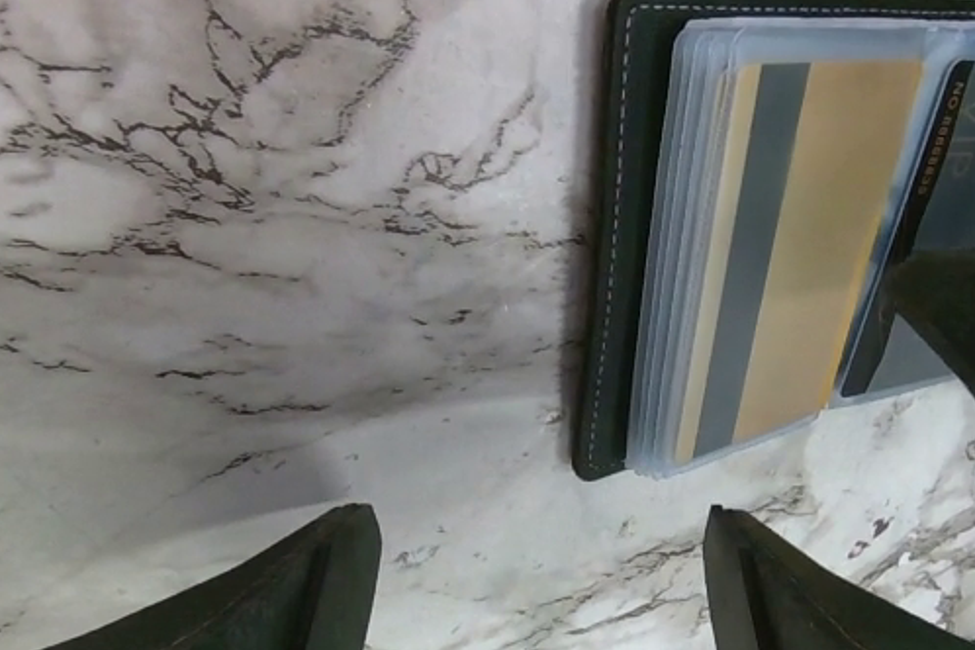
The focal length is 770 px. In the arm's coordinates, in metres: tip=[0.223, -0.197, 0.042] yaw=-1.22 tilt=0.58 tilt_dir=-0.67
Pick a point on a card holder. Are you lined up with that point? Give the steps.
Card holder: pixel (649, 16)
Going straight down, the gripper lands at: (477, 448)
Offset right in the picture ≈ 0.034 m
Offset up in the picture ≈ 0.084 m
Picture right, in the arm's axes = (cos(yaw), sin(yaw)) = (cos(-1.22), sin(-1.22)) = (0.344, -0.939)
Picture up, in the arm's axes = (-sin(yaw), cos(yaw)) = (0.939, 0.344)
Move = offset right × picture right + offset up × picture up = 0.034 × (0.344, -0.939) + 0.084 × (0.939, 0.344) = (0.091, -0.003) m
New position = tip + move = (0.223, -0.197) + (0.091, -0.003) = (0.314, -0.200) m
Distance to move = √(0.091² + (-0.003)²) = 0.091 m
Lined up (within 0.02 m)? 0.091 ≥ 0.02, so no
